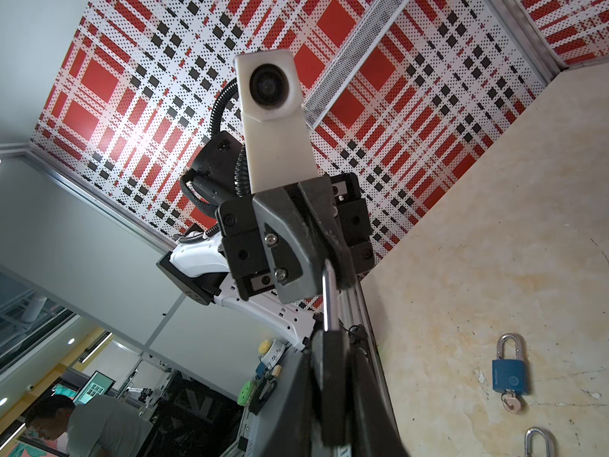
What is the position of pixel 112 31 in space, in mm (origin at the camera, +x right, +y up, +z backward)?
(-453, 440, -644)

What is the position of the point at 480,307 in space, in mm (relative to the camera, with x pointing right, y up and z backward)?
(289, -121, -396)

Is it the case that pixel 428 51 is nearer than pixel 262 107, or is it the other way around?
pixel 262 107

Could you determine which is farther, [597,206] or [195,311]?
[195,311]

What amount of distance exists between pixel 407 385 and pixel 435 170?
0.54 m

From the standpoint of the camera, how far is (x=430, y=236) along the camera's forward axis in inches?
24.13

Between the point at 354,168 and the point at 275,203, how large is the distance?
0.62 m

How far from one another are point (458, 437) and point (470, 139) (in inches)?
25.98

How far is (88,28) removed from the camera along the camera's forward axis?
646 mm

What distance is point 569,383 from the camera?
258 mm

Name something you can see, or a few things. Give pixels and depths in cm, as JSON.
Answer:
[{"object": "black padlock", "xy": [330, 379], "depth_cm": 7.5}, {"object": "thin silver bar", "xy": [327, 301], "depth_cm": 9.0}]

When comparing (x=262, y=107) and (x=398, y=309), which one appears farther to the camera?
(x=398, y=309)

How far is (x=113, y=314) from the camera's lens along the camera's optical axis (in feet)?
3.11

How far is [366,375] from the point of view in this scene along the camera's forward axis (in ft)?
0.25

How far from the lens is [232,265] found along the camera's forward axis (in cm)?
17.3

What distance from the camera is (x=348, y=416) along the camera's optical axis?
6.9cm

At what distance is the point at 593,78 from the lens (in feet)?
1.50

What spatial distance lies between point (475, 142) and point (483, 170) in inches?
5.38
